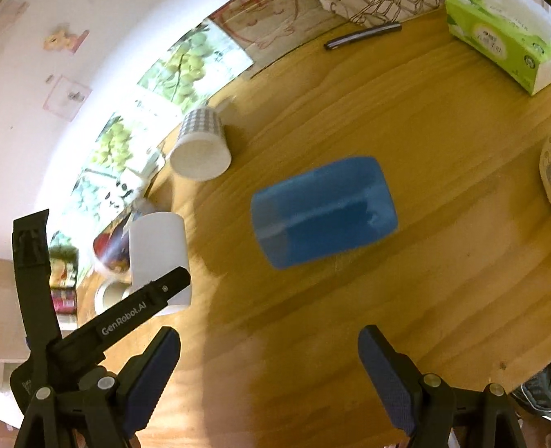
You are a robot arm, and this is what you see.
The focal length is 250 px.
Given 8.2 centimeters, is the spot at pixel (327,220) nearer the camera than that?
no

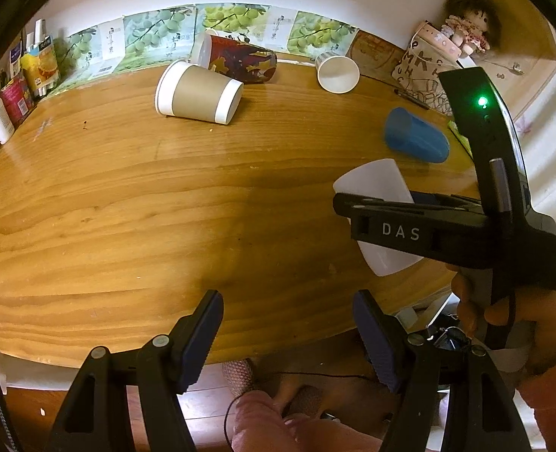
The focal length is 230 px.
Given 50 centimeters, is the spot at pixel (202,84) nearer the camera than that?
yes

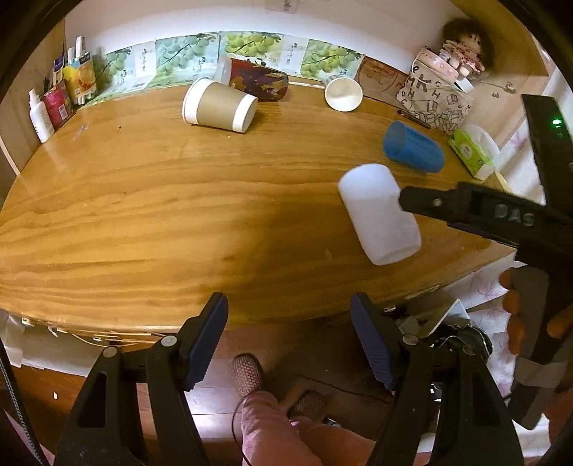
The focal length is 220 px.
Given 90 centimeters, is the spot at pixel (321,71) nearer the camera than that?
yes

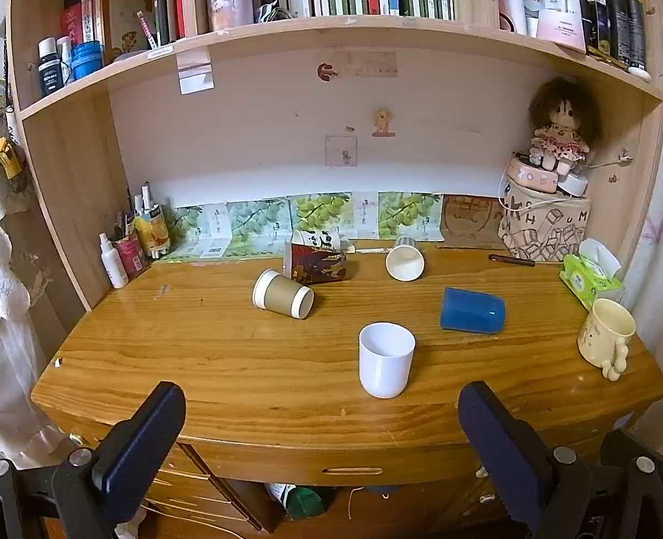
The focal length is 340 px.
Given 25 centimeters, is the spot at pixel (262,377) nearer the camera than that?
no

